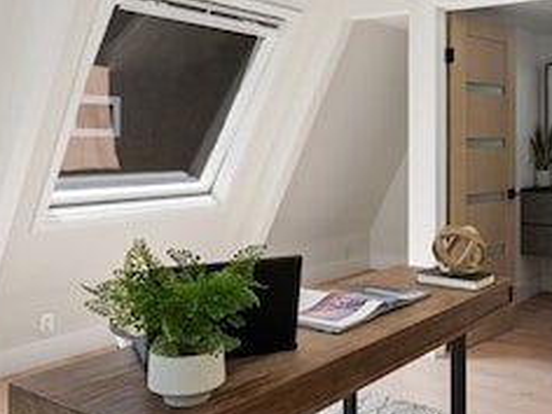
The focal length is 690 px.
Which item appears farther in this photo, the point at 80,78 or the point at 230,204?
the point at 230,204

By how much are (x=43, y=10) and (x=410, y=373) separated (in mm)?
2571

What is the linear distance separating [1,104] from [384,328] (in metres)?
2.11

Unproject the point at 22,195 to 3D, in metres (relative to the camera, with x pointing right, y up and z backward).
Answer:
(-1.20, 0.07, -3.48)

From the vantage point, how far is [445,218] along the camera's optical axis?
3892 mm

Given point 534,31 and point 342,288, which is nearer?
point 342,288

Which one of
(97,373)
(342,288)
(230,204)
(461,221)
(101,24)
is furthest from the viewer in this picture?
(230,204)

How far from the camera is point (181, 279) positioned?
1.51 metres

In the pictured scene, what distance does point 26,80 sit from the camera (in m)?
3.03

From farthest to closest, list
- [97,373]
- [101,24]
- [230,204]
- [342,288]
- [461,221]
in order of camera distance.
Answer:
[230,204]
[461,221]
[101,24]
[342,288]
[97,373]

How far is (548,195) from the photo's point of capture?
188 inches

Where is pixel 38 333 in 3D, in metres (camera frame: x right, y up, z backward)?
(-1.30, -0.68, -4.12)

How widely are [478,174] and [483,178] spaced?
0.07 meters

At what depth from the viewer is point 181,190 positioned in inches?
180

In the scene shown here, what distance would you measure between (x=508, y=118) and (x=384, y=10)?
117 cm

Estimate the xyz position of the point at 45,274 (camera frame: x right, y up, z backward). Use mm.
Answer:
(-1223, -347, -3956)

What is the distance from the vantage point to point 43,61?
9.68 ft

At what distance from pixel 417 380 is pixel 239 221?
1.83 metres

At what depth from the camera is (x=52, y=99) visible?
3.30 metres

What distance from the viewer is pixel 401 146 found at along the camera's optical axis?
5.86 meters

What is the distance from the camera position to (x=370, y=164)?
5700 mm

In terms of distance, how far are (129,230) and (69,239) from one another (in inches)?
15.6

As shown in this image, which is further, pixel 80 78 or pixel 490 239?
pixel 490 239
